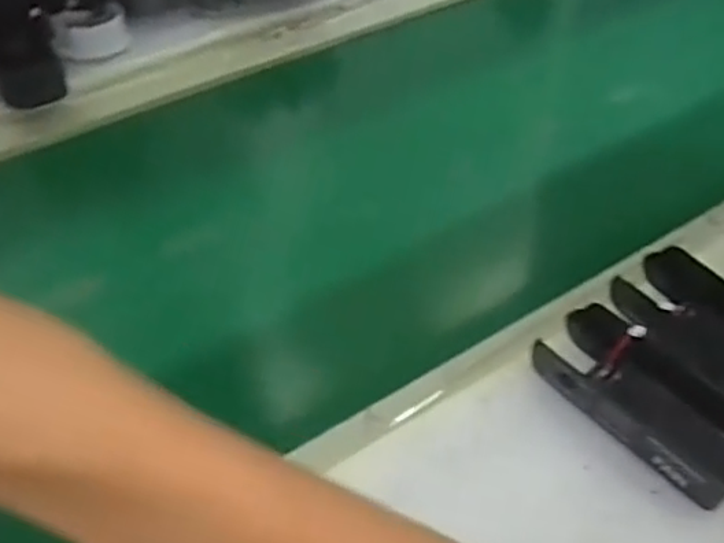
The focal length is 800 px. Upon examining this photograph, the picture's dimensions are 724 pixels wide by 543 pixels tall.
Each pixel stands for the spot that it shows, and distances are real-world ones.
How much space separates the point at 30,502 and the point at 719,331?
1.194ft

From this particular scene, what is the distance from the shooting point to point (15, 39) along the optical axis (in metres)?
0.58

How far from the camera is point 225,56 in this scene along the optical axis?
2.018 feet

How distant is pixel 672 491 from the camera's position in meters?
0.36

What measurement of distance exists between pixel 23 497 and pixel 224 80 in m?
0.50

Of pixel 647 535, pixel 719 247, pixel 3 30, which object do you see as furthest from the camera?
pixel 3 30

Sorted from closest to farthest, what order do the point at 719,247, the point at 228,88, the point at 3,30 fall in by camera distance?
the point at 719,247, the point at 3,30, the point at 228,88

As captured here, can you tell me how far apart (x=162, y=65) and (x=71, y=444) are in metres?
0.49

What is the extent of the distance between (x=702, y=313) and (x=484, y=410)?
138 millimetres

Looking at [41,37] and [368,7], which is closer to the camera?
[41,37]

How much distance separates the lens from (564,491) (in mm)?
362

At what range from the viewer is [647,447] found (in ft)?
1.18

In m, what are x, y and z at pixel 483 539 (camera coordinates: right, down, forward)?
(0.052, 0.116, 0.343)

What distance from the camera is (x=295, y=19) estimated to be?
2.122 ft

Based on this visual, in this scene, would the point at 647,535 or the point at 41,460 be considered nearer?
the point at 41,460

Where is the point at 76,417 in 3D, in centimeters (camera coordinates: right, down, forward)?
(-5.4, 2.8, 15.1)

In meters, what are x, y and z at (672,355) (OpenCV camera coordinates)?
(0.158, 0.043, 0.403)

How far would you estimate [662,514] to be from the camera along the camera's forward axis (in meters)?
0.35

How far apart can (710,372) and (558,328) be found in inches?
3.03

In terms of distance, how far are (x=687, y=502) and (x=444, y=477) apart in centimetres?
10.9

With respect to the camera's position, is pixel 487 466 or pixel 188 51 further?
pixel 188 51

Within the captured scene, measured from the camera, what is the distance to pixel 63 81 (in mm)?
537

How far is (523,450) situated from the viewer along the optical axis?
0.38 meters
